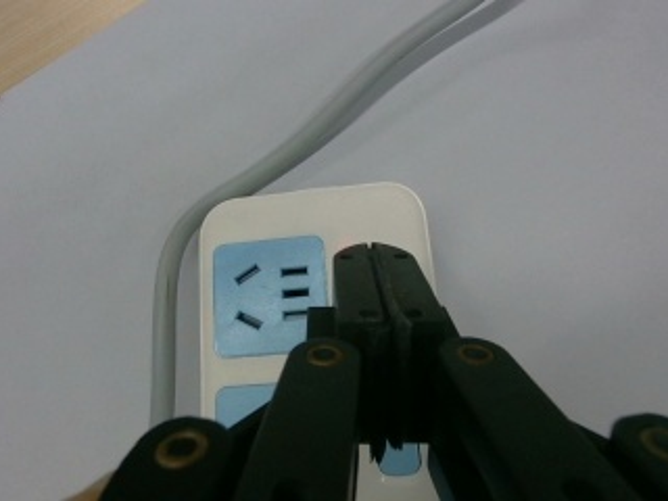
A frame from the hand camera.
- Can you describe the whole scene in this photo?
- A black gripper reaches over a white power strip with blue socket panels, which rests on a pale surface. A thick grey cable curves around the strip's left side and runs off toward the top of the view. A bit of light wood-coloured surface shows in the top left corner.
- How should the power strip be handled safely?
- Grip it by its plastic casing and keep the metal jaws or any conductive parts out of the socket slots.
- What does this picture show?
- It shows a black gripper positioned above a power strip and its cable on a pale surface.
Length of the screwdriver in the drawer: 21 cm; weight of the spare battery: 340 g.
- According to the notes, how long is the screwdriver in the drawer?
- The screwdriver in the drawer is 21 cm long.
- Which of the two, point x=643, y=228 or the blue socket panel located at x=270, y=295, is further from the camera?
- point x=643, y=228
